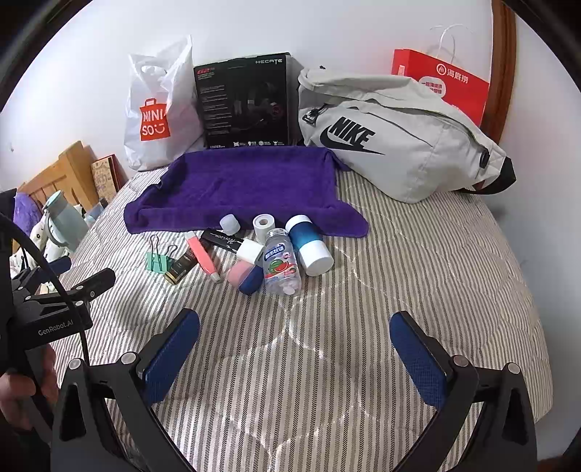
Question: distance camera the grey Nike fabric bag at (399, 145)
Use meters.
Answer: 0.295 m

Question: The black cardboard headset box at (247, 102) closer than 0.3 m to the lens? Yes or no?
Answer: No

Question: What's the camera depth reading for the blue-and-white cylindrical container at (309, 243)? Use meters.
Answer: 0.258 m

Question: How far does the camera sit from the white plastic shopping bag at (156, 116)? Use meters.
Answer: 0.361 m

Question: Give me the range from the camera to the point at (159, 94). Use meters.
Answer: 0.339 m

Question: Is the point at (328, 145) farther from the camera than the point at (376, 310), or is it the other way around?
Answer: The point at (328, 145)

